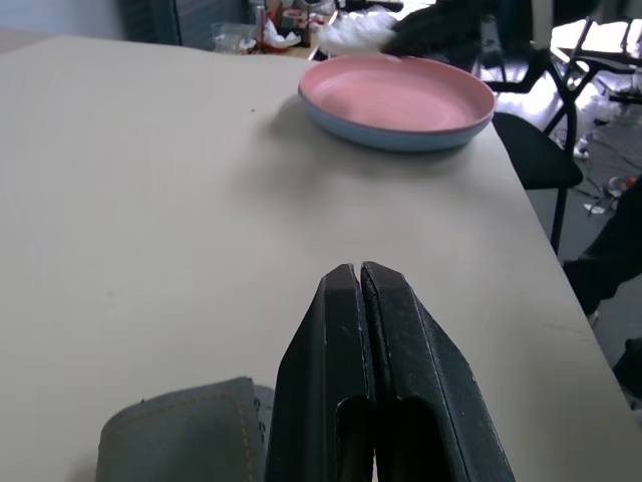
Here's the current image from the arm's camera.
How far back from point (491, 56) is point (445, 112) along the optical axis?

The depth of point (445, 112) exceeds that of point (491, 56) by 12.6 centimeters.

Camera-to-salmon pink plate at (398, 92) range?

Measured from the camera, the salmon pink plate at (398, 92) is 43.0 centimeters away.

Work out whether the light blue plate at (386, 136) or point (543, 281) is the more distant one.

Seen from the camera, of the light blue plate at (386, 136) and point (543, 281) the further one is the light blue plate at (386, 136).

how far is the salmon pink plate at (398, 92) from the light blue plate at (386, 136) in real life

The actual distance between the light blue plate at (386, 136) and the salmon pink plate at (398, 92) is close to 13.4 centimeters.

How far off is point (125, 420) from whoever took this picture?

The camera sees point (125, 420) at a depth of 12.9 centimeters.

